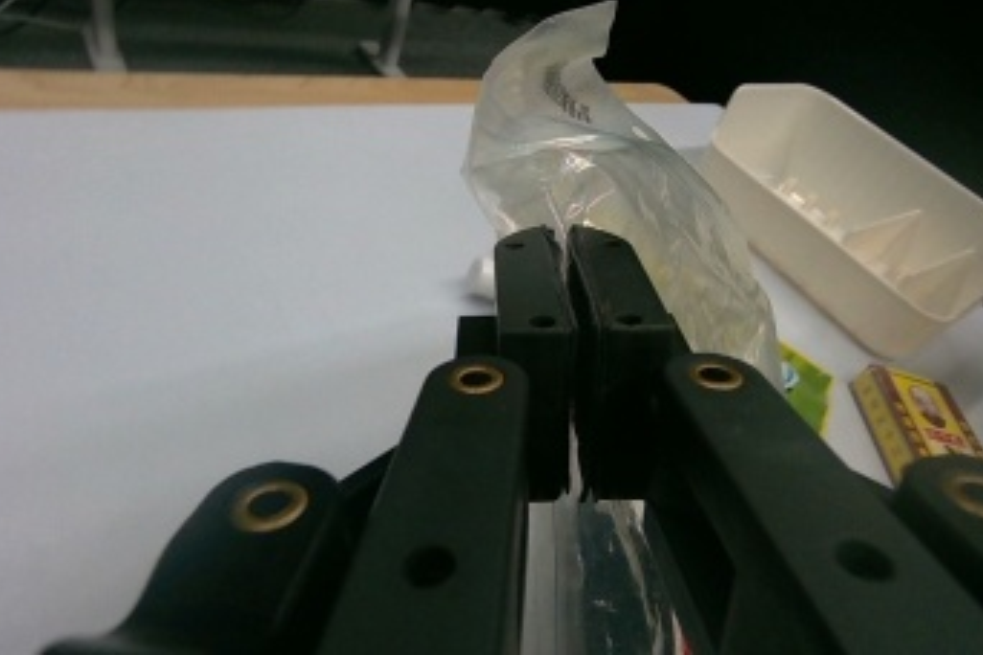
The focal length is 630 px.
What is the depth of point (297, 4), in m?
2.068
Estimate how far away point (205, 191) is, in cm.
33.4
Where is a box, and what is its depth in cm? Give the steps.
Location: (886, 242)
Endpoints: (715, 130), (971, 306)
Apparent size = √((971 − 715)² + (306 − 130)²) = 311 px
Actual size ≈ 23.5 cm
Distance from the camera = focal length × actual size / apparent size = 630 × 23.5 / 311 = 47.6 cm
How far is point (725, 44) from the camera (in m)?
1.278
